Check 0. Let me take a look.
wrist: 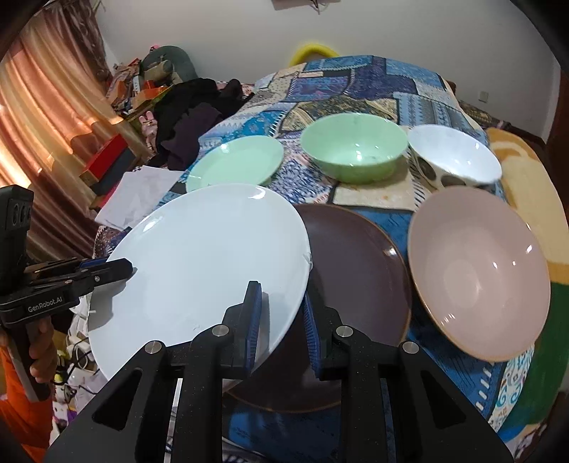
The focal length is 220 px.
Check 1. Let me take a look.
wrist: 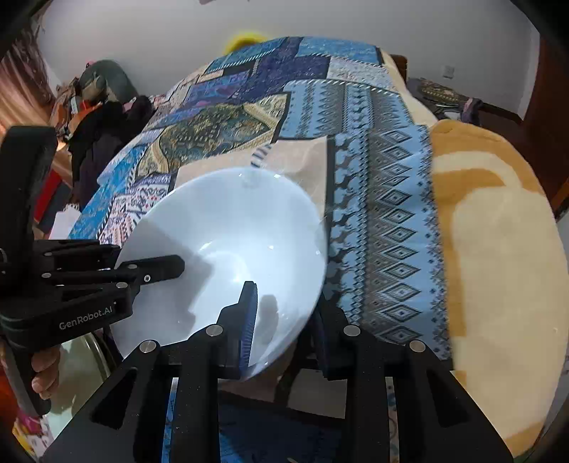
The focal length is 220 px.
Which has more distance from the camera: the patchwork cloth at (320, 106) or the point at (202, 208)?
the patchwork cloth at (320, 106)
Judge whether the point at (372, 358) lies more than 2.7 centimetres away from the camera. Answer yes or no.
yes
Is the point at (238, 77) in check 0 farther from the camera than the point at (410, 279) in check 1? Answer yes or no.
yes
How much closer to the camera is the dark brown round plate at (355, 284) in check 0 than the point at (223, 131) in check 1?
11.0 centimetres
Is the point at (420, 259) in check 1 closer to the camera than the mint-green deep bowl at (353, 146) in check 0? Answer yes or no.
yes
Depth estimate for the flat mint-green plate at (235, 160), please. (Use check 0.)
~38.8 centimetres
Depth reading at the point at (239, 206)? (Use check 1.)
~15.7 centimetres
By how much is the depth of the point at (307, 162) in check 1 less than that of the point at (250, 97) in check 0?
53.0 centimetres
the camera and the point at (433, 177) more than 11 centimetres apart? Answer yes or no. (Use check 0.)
yes
